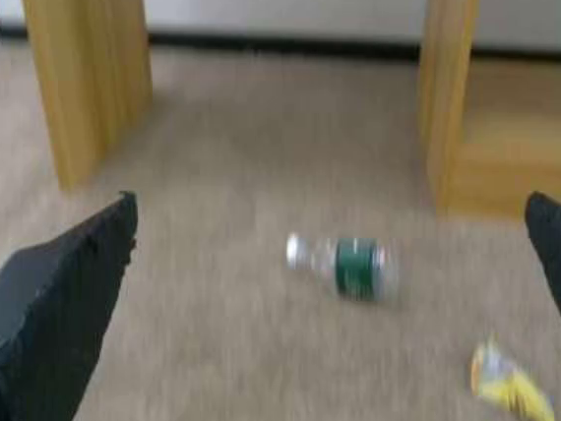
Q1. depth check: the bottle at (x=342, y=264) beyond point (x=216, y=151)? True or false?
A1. False

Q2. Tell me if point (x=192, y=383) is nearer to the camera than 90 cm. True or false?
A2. True

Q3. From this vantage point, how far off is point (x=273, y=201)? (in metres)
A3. About 0.81 m

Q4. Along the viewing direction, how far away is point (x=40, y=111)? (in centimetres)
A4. About 108 cm

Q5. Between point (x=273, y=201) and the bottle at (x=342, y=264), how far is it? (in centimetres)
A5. About 22 cm

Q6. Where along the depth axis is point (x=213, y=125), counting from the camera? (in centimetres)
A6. About 102 cm

